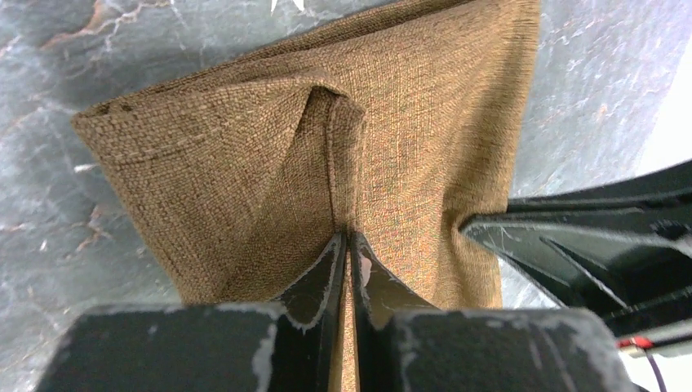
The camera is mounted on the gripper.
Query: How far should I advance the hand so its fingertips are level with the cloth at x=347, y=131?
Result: Roughly 12 mm.
